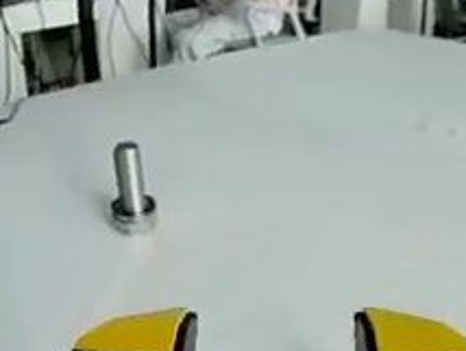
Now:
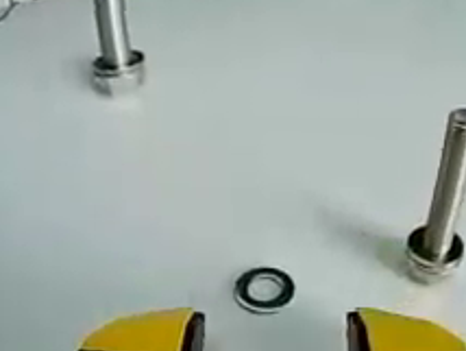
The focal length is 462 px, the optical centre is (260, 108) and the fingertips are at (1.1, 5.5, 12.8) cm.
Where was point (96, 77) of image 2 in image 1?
[115, 218]
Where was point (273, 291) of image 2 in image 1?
out of view
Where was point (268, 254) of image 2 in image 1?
out of view
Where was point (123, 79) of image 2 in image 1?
[138, 224]
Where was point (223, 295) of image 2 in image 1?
out of view
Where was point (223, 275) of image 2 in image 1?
out of view
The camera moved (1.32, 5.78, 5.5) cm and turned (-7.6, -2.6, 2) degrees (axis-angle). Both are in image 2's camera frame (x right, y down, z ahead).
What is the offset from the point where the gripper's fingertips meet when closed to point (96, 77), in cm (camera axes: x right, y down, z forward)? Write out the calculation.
Match in image 1: (115, 218)
Lens distortion: too large to triangulate
Depth by eye ≈ 26.8 cm
Right of the camera ≈ -9.9 cm
Down from the camera ≈ -1.9 cm
From the fingertips = (right, down, depth) − fingertips = (-9.9, -1.9, 26.8) − (1.1, 5.5, 12.8) = (-11.0, -7.4, 14.0) cm
Between the fingers? no
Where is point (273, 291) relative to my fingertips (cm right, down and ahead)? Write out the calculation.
Match in image 1: out of view, so can't triangulate
Depth by eye ≈ 13.6 cm
Right of the camera ≈ 0.4 cm
Down from the camera ≈ 5.7 cm
From the fingertips = (right, down, depth) − fingertips = (0.4, 5.7, 13.6) − (1.1, 5.5, 12.8) = (-0.7, 0.2, 0.8) cm
Between the fingers? maybe
